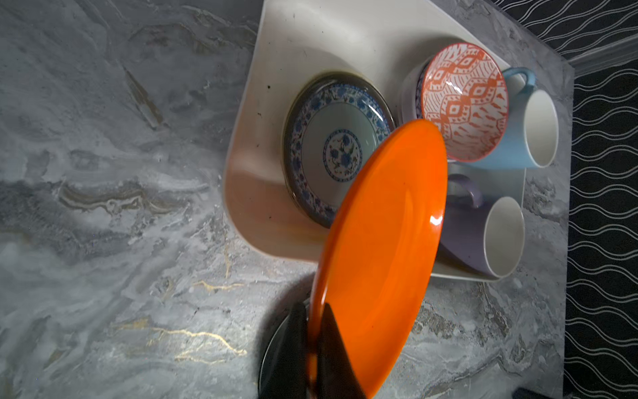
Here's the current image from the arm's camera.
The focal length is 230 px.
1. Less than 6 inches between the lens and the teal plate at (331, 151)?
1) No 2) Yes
1)
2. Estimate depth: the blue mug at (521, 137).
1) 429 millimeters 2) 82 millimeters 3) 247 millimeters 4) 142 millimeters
3)
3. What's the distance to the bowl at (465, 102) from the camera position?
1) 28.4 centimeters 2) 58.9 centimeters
1)
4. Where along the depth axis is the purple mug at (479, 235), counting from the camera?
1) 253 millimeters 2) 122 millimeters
1)
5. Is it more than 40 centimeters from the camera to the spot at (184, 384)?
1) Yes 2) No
2)
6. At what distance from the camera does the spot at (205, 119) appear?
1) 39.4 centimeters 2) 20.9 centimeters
2)
